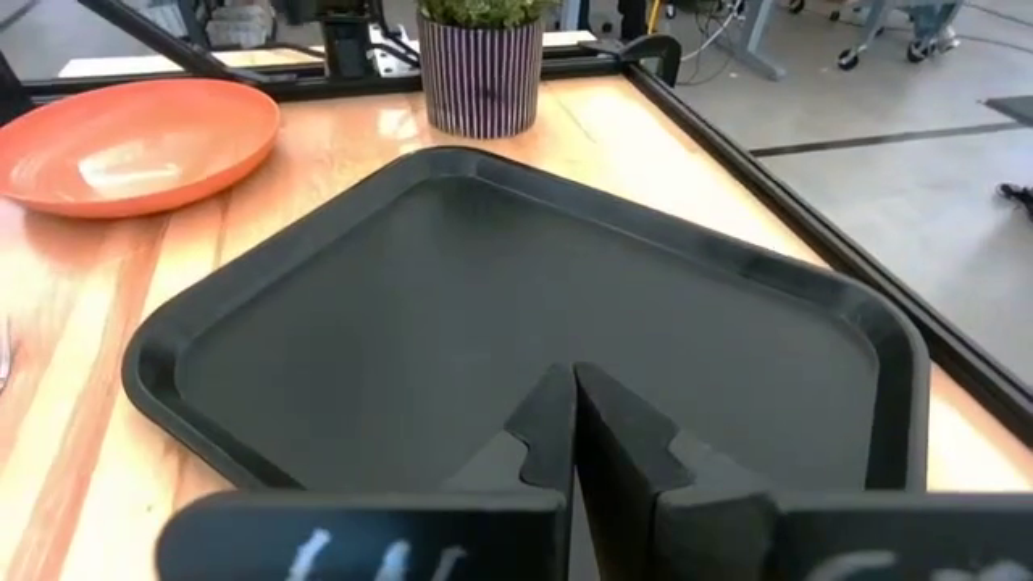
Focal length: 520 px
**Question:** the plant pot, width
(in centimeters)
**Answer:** 12.2 centimeters

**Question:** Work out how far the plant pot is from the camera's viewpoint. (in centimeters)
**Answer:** 49.7 centimeters

